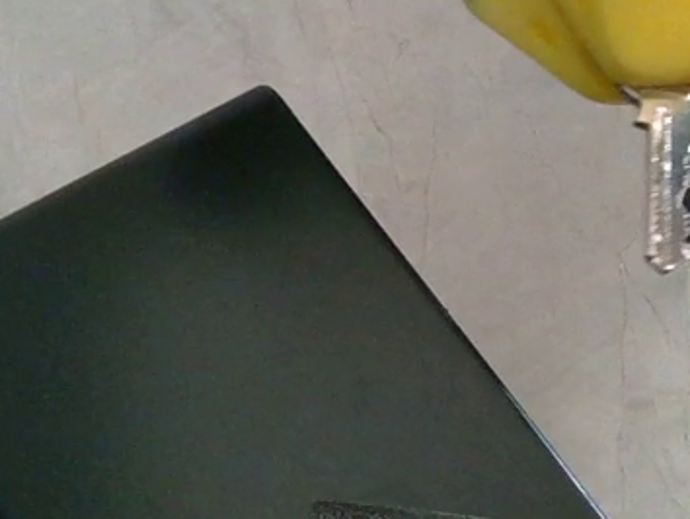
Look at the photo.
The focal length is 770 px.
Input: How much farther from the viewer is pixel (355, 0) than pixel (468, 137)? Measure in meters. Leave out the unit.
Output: 0.055
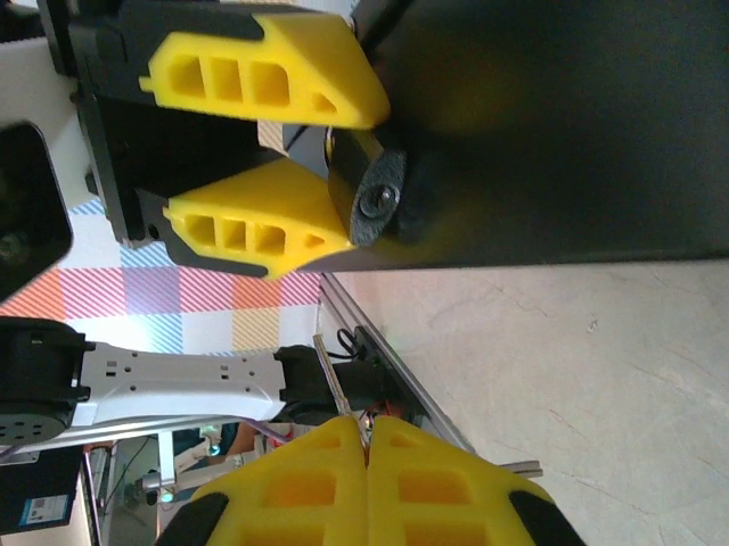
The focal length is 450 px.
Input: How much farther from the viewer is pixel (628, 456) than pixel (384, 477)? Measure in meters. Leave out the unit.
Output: 0.188
